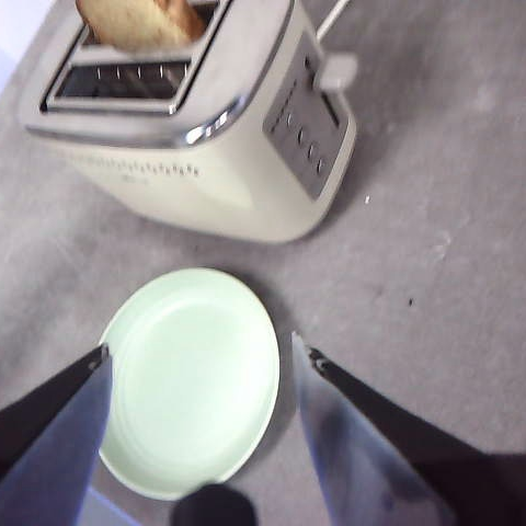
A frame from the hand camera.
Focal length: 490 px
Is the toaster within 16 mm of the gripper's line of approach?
no
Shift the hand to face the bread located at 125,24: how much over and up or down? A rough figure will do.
64 mm left and 106 mm up to line up with the bread located at 125,24.
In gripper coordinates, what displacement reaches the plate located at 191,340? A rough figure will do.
Using the gripper's own axes, the move from the fingertips to the plate located at 191,340 is 13 mm left, 168 mm down and 296 mm forward.
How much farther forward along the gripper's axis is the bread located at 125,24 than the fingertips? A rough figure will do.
324 mm in the pointing direction.
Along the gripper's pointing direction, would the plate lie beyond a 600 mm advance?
no
